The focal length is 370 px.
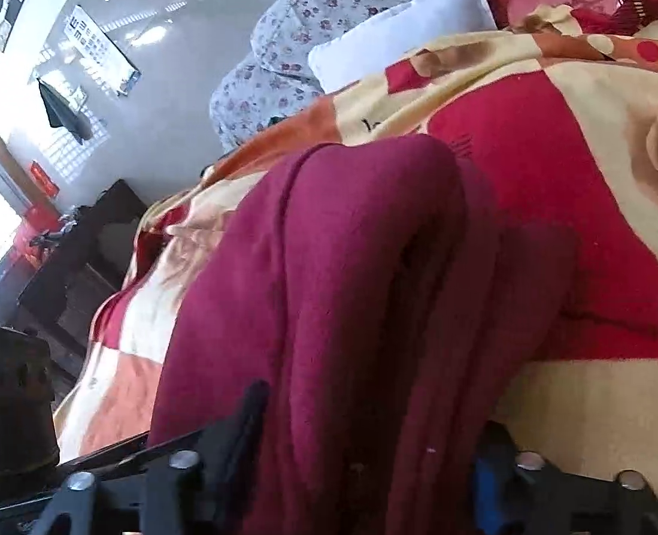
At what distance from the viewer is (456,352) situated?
0.093 metres

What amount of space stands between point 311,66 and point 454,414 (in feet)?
2.752

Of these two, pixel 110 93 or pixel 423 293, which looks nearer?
pixel 423 293

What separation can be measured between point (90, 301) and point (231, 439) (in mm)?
2594

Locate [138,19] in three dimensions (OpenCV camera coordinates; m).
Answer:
(-0.752, -0.972, 1.054)

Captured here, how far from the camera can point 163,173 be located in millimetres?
1597

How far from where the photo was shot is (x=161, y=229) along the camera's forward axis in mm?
594

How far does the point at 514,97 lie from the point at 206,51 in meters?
1.228

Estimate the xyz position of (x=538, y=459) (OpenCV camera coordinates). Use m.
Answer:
(0.050, 0.045, 0.069)

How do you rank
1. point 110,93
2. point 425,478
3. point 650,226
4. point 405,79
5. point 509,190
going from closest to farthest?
point 425,478 → point 650,226 → point 509,190 → point 405,79 → point 110,93

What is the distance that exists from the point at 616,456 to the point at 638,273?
7.6 centimetres

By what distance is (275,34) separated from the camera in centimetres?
77.9

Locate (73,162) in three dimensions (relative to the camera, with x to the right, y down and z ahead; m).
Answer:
(-1.475, -0.624, 1.693)

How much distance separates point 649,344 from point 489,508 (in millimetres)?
82

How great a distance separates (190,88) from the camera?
4.077 ft

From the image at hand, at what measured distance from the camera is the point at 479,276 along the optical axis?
10.1 centimetres

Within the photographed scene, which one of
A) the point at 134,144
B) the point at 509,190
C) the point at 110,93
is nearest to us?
the point at 509,190

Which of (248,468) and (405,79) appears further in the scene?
(405,79)

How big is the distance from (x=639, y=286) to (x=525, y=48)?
302mm

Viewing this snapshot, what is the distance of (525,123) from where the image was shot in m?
0.223

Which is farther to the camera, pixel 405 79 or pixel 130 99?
pixel 130 99

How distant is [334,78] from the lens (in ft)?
2.318

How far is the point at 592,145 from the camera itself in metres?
0.186
